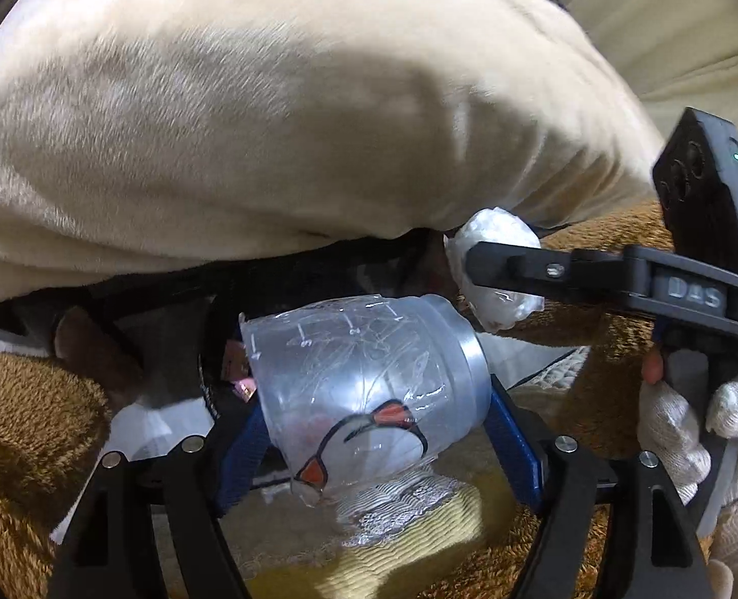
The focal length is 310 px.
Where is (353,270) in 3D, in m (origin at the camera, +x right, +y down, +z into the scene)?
(-0.028, -0.051, 0.555)

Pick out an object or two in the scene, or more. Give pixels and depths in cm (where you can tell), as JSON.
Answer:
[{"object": "yellow mat", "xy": [380, 547], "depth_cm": 18.9}, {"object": "bin", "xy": [212, 370], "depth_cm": 35.1}, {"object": "crumpled clear plastic cup", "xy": [370, 395]}]

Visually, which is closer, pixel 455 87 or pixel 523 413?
pixel 523 413

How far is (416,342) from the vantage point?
0.10 metres

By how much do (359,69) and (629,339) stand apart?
26.9 centimetres

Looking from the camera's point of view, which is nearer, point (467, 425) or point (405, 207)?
point (467, 425)

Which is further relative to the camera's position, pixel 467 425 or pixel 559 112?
pixel 559 112

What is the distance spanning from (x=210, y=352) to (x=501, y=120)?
1.234ft

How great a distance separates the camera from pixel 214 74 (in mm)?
69

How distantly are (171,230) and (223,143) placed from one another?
56 millimetres

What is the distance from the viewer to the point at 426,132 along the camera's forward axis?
0.13 meters

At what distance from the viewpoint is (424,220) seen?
0.23 meters

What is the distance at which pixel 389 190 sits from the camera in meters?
0.17

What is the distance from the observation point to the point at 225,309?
0.38 m

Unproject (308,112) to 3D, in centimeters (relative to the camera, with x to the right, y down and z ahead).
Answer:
(-2.2, -6.7, 9.7)

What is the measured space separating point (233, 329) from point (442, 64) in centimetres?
41.4

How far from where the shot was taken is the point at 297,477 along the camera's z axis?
0.08 metres

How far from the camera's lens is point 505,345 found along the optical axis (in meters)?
0.67
